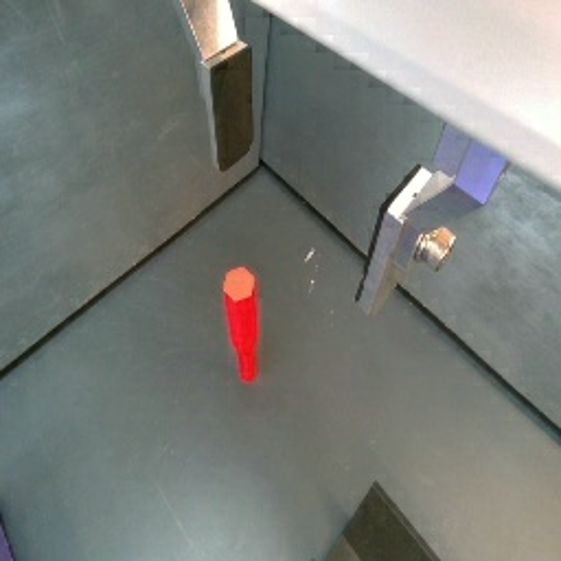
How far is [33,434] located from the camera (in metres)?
0.285

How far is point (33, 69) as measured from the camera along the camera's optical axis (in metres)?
0.308

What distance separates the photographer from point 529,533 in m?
0.254

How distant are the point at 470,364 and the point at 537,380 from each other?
0.051 metres

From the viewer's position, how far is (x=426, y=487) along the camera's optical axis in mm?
268

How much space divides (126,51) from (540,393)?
1.503 ft

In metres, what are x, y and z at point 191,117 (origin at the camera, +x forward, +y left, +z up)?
(0.388, 0.093, 0.141)

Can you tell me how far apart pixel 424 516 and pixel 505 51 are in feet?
0.877

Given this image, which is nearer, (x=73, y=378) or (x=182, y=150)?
(x=73, y=378)

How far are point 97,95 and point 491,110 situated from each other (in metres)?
0.366

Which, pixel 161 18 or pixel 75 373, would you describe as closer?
pixel 75 373

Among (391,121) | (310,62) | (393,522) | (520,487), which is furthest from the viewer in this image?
(310,62)

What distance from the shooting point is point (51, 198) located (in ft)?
1.045

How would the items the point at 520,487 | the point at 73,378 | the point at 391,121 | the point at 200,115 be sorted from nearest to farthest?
the point at 520,487
the point at 73,378
the point at 391,121
the point at 200,115

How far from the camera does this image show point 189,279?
362 millimetres

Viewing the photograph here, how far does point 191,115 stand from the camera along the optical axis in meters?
0.388

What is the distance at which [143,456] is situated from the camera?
0.910 ft

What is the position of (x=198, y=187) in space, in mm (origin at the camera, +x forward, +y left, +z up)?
(396, 87, 83)

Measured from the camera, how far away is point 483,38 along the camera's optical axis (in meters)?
0.062

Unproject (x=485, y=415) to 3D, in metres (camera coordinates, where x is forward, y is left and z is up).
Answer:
(0.296, -0.184, -0.086)

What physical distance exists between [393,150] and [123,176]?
0.276 meters

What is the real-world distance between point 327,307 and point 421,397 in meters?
0.106

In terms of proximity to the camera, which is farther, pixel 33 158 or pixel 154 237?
pixel 154 237
